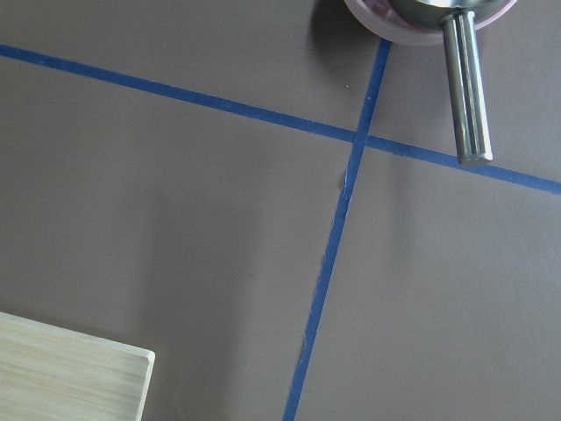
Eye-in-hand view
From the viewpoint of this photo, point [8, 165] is 362mm away.
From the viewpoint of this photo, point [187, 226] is 361mm away.
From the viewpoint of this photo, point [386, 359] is 359mm away.
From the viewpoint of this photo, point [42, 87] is 362mm away.
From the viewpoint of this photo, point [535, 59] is 357mm away.
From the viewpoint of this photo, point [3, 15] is 362mm away.
